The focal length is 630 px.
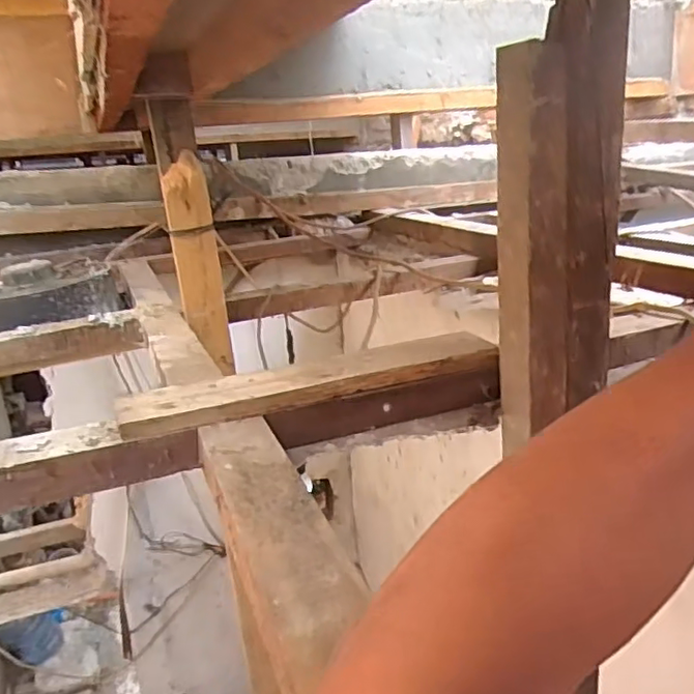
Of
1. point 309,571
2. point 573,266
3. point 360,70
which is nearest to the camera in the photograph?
point 309,571

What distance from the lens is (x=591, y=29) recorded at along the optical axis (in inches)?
22.67

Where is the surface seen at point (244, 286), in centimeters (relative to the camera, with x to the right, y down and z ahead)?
(-27.0, -16.0, 167.2)

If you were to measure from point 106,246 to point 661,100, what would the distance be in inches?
83.18

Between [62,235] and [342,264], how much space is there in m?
0.729

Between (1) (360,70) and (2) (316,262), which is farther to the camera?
(1) (360,70)

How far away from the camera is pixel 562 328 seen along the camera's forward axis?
0.635 metres

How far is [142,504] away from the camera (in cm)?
178.8

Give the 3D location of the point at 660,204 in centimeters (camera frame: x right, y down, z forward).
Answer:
(103.8, -47.2, 209.5)

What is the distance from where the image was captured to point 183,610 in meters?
1.944

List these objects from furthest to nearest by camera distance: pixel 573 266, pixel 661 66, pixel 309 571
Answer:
pixel 661 66, pixel 573 266, pixel 309 571

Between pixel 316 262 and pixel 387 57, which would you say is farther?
pixel 387 57

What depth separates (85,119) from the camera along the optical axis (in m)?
1.735

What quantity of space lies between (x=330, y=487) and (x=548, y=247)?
156.1 centimetres

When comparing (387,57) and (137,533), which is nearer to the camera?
(137,533)

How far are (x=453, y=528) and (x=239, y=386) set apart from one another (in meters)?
0.396

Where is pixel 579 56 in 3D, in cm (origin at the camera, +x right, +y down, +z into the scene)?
(21.4, -26.8, 58.2)

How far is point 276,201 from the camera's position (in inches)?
63.74

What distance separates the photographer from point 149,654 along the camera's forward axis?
6.240 ft

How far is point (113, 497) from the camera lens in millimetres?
1782

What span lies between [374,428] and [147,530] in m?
1.393

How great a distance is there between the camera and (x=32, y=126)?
1664 mm
